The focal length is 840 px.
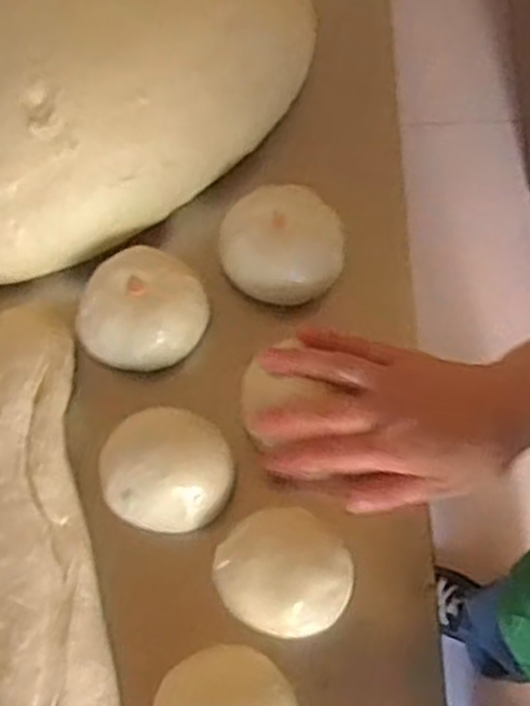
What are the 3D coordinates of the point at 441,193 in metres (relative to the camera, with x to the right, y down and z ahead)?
(0.297, -0.265, 1.461)

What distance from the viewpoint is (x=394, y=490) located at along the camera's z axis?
50.2cm

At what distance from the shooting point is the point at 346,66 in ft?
2.868

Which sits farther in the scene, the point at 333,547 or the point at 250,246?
the point at 250,246

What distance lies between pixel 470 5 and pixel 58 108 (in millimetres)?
1306

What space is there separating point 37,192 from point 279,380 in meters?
0.198

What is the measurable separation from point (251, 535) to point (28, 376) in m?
0.174

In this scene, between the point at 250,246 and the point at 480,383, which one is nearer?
the point at 480,383

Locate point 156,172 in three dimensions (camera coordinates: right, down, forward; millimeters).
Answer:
(-72, -116, 557)

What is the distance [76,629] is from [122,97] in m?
0.331

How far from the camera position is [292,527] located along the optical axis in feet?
1.595

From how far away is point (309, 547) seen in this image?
1.575 ft

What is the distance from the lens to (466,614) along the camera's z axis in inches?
45.48

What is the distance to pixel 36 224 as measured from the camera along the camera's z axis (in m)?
0.550

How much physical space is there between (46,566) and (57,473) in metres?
0.059

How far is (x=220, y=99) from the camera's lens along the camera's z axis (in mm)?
573

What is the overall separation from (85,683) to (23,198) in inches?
11.93

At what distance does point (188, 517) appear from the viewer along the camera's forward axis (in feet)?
1.652

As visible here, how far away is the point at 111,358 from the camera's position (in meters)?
0.554

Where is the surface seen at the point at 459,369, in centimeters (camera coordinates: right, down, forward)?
(11.7, 1.1, 51.2)
